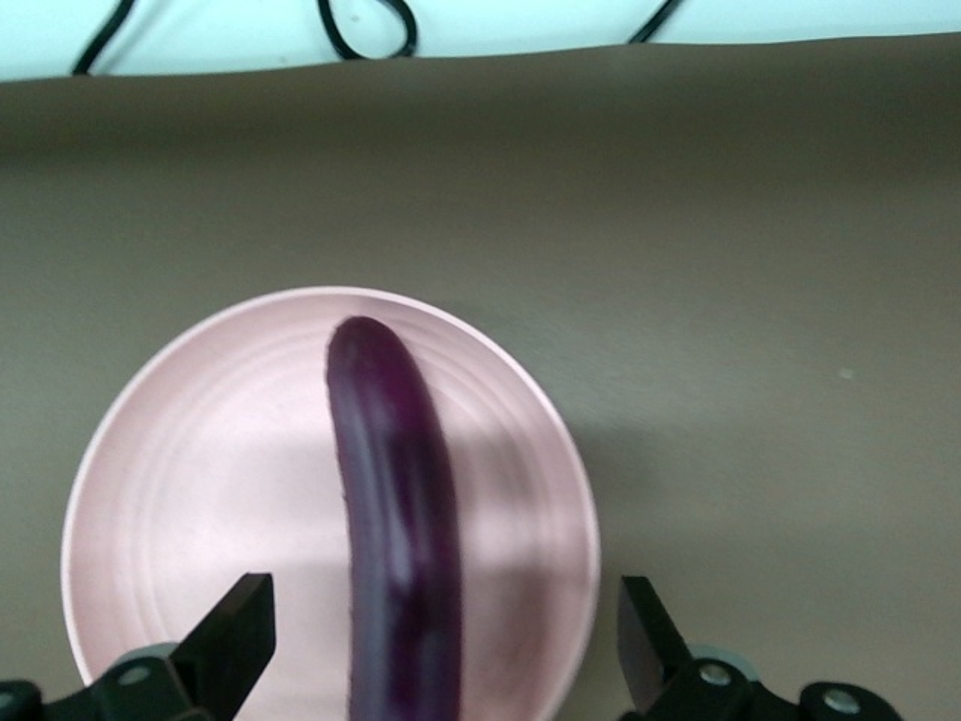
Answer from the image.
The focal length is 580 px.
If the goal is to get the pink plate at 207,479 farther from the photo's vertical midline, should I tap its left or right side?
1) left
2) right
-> 2
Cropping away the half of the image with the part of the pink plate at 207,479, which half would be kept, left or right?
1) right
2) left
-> 1
